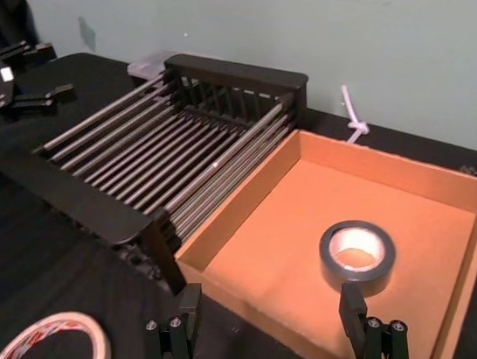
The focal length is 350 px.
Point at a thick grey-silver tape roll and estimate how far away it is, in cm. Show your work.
Position in the image: (363, 235)
Edge pixels: (320, 247), (392, 265)
Size in pixels = √((392 − 320)² + (265 − 247)²) = 74 px
True size ≈ 5.6 cm
Depth = focal length × true size ÷ size in pixels = 350 × 5.6 ÷ 74 = 26.5 cm
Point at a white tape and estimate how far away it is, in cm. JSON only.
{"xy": [60, 321], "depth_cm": 28.3}
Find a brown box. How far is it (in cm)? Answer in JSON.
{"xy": [252, 255], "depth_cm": 31.5}
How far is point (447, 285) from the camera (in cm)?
26.9
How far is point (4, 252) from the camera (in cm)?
36.5
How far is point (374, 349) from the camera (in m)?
0.144
